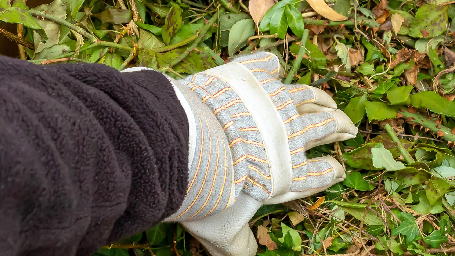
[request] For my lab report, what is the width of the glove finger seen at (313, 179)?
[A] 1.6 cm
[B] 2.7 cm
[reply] B
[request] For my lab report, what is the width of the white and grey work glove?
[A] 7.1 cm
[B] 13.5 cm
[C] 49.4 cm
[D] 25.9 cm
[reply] B
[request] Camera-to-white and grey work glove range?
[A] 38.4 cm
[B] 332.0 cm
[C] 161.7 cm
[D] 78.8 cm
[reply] A
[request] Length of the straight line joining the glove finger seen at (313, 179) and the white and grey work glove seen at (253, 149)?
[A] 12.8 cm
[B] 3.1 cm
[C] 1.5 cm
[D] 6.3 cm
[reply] D
